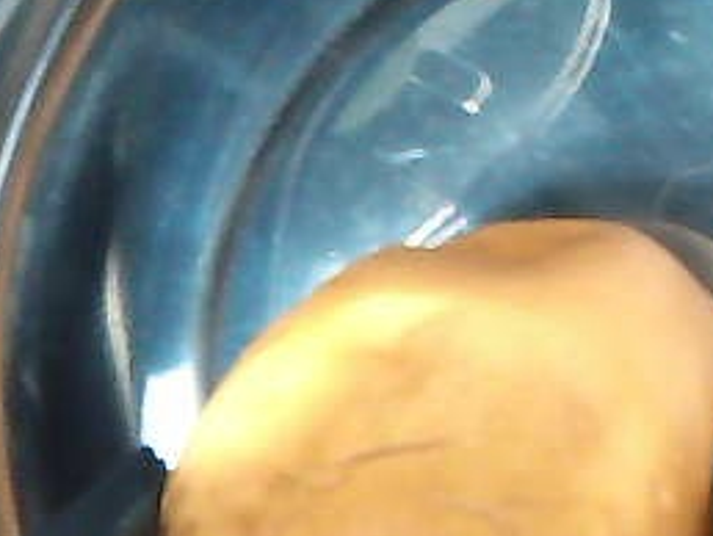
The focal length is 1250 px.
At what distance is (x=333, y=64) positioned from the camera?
0.166m

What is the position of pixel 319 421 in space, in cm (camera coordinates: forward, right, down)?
(10.5, -0.3, 1.3)

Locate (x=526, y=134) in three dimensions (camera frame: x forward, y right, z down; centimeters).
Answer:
(15.7, 2.2, -1.7)

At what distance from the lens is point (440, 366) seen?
0.345 ft

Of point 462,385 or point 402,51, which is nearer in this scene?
point 462,385

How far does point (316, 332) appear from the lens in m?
0.109

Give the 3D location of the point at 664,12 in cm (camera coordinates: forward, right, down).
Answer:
(15.1, 3.8, -3.2)

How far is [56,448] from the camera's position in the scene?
17.5 cm

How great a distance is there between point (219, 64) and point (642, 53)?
55mm

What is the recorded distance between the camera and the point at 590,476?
101 mm

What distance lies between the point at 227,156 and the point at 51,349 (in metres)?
0.036

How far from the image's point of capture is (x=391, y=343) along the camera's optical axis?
107 mm

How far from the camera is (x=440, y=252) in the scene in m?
0.118

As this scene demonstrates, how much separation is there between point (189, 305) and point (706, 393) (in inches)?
3.20

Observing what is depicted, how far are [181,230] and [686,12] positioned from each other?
73 millimetres

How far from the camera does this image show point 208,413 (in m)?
0.110

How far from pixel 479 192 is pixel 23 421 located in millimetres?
70

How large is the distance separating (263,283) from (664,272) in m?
0.065

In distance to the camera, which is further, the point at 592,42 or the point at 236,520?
the point at 592,42

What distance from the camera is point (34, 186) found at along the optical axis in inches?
6.67
